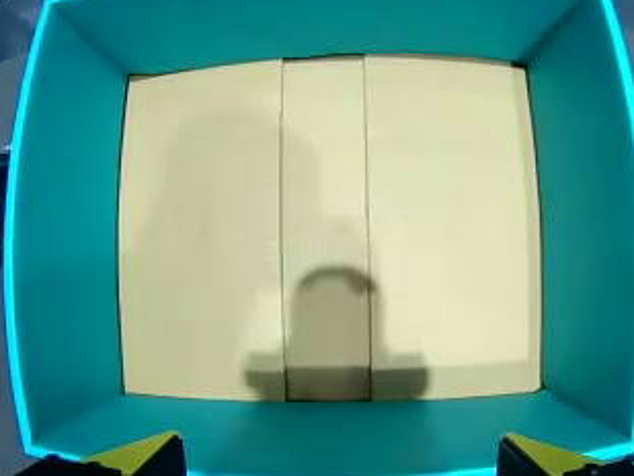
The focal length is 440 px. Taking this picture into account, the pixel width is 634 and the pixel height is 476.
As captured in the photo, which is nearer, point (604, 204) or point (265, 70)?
point (604, 204)

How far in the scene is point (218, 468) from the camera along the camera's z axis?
0.645 feet

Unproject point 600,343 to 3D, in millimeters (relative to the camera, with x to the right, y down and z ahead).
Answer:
(180, 64, 229)

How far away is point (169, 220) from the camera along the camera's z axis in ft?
1.129

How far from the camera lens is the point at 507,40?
0.983 ft

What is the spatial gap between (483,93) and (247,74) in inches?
7.83

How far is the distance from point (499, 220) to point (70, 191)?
12.90 inches

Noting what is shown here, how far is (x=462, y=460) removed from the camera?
0.636ft

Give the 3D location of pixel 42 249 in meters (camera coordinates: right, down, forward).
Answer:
(-0.179, 0.002, 0.242)

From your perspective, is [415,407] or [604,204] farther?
[415,407]

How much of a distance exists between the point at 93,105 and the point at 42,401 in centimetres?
21.9

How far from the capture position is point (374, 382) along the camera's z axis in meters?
0.321

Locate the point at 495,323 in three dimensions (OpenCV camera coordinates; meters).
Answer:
(0.141, 0.066, 0.320)

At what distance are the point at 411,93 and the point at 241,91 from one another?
0.140 metres

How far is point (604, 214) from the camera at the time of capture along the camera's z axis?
0.231 metres

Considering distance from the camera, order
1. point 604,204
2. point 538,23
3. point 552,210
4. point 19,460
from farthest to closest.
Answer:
point 19,460 > point 552,210 > point 538,23 > point 604,204

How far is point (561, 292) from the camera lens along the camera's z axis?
288 mm

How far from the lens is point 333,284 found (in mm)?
331

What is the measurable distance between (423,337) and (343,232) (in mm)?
102

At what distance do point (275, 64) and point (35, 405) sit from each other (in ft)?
1.023

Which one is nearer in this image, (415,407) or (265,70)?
(415,407)

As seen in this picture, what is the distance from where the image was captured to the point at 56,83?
24.9 cm

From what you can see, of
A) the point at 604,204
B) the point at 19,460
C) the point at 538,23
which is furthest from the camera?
the point at 19,460
